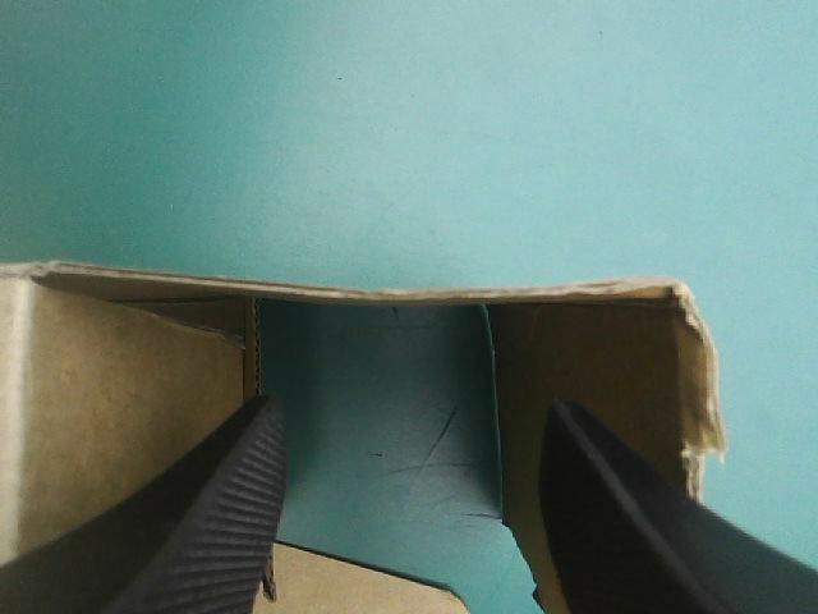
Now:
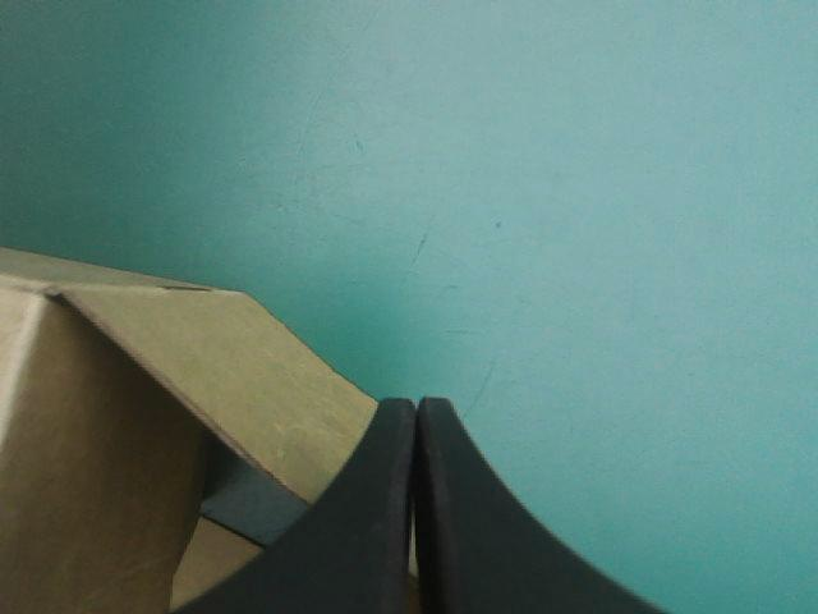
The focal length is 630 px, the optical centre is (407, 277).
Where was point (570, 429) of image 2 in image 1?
out of view
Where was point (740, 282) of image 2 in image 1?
[785, 479]
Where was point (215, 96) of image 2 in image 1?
[248, 244]
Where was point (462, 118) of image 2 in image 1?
[504, 284]
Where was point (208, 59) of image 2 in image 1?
[246, 205]
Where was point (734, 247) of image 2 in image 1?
[781, 442]
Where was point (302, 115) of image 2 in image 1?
[337, 269]
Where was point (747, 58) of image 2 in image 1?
[806, 244]
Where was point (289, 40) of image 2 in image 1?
[331, 191]
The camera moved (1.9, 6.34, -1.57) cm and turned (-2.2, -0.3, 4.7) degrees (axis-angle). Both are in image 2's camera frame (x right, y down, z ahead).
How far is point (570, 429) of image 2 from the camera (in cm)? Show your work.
Match in image 1: out of view, so can't triangulate
Depth by eye ≈ 30.3 cm
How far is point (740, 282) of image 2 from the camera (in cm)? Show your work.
Match in image 1: (785, 479)
Lens distortion: small
Corrected for the turn = (785, 479) rotated by (2.2, 0.3, -4.7) degrees = (800, 422)
Disparity in y = 422 - 282 = 140 px
Pixels from centre = 422 - 277 = 145 px
Depth = (focal length · move down - pixels from centre · move ahead) / disparity = (630 · 6.34 - 145 · (-1.57)) / 140 = (3994.2 - (-227.65)) / 140 = 4221.85 / 140 = 30.2 cm
